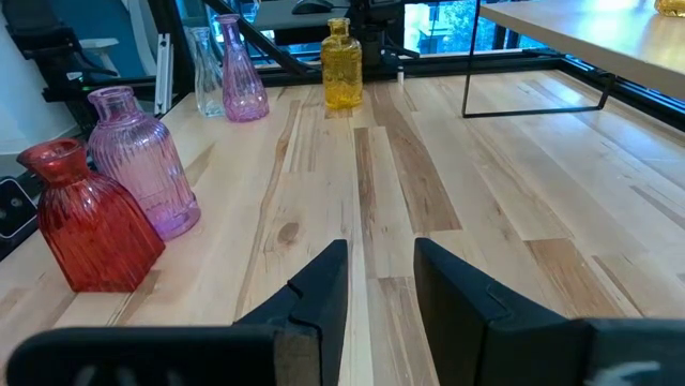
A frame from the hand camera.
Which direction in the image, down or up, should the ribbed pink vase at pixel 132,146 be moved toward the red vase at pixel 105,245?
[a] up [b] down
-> [b] down
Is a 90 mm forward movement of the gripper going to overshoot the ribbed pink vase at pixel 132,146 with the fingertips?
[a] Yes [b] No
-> [b] No
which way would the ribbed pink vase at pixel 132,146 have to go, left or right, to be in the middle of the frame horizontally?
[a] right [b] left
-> [a] right
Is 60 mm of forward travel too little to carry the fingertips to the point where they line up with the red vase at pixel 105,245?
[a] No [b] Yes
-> [b] Yes
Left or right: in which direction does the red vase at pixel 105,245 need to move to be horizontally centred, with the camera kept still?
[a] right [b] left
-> [a] right
